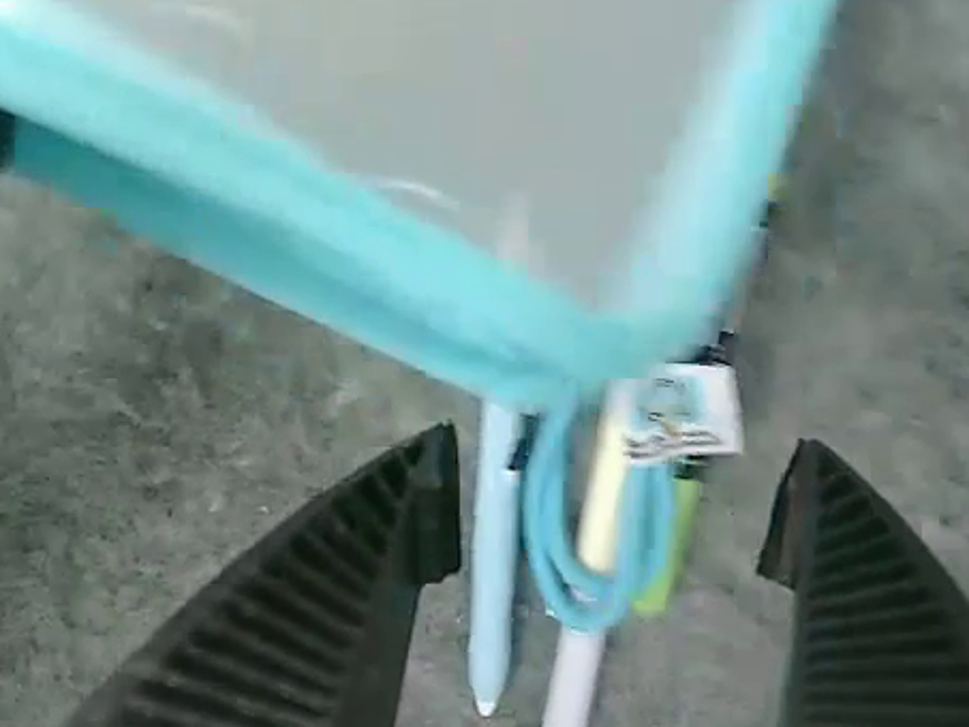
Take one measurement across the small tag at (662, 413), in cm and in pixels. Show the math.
True span ~ 3.1 cm
Endpoints: (617, 418), (738, 405)
Apparent span = sqrt((738 - 617)**2 + (418 - 405)**2) = 122 px
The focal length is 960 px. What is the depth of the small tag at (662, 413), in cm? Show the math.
Distance = focal length * true span / apparent span = 960 * 3.1 / 122 = 24.4 cm
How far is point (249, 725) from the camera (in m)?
0.08
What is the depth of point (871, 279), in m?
0.25
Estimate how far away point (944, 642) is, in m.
0.09
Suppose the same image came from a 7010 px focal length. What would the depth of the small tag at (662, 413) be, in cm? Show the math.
Distance = focal length * true span / apparent span = 7010 * 3.1 / 122 = 178.1 cm
